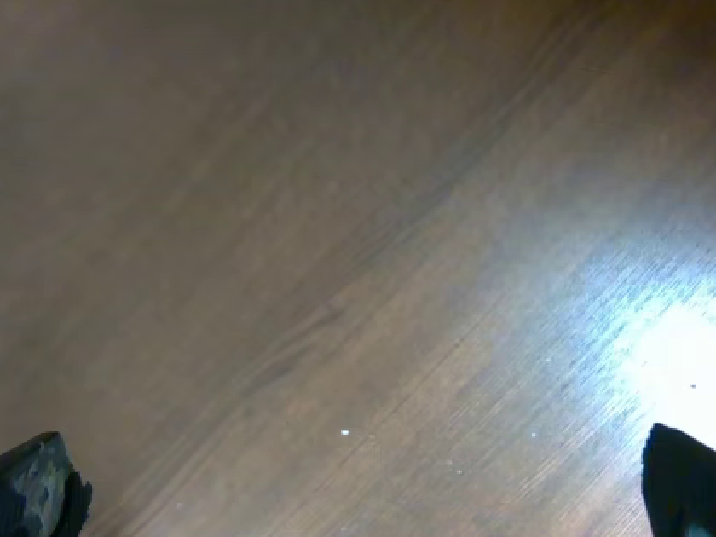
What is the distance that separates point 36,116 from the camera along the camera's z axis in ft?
1.194

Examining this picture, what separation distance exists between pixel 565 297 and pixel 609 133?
11.4 cm

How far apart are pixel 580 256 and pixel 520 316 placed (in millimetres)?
57

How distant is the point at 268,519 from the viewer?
39.5cm

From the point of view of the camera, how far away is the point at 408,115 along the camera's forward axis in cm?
37.1

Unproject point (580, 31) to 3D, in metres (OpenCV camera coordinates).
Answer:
(0.148, -0.158, 0.370)

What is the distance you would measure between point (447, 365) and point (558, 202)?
0.443ft

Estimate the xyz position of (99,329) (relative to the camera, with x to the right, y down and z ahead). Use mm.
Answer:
(-180, 43, 379)

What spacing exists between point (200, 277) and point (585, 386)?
10.97 inches

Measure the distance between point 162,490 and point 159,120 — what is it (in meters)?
0.260

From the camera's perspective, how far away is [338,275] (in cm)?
38.0

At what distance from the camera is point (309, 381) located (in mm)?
386

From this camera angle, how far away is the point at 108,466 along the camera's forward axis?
0.388 m

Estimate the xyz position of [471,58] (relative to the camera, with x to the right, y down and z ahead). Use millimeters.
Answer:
(75, -140, 369)

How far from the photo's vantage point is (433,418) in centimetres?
39.2

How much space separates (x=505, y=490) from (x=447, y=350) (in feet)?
0.362

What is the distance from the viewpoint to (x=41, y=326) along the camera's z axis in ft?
1.237

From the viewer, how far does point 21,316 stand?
1.233ft
